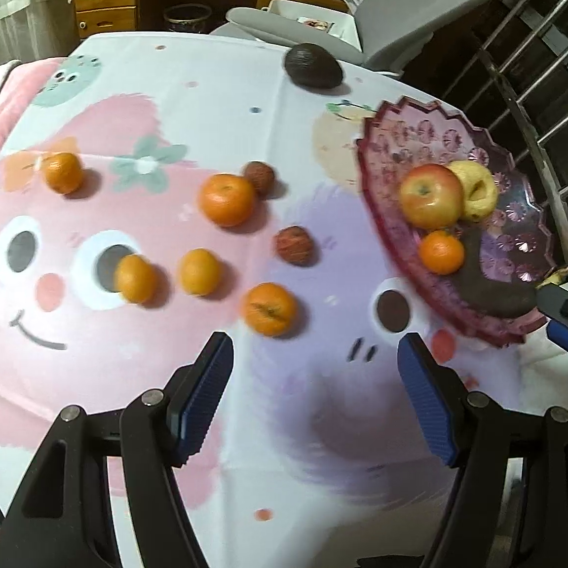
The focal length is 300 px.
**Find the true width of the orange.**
approx. 4.1 centimeters

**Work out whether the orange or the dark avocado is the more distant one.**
the dark avocado

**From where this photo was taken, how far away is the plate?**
approx. 30.8 centimeters

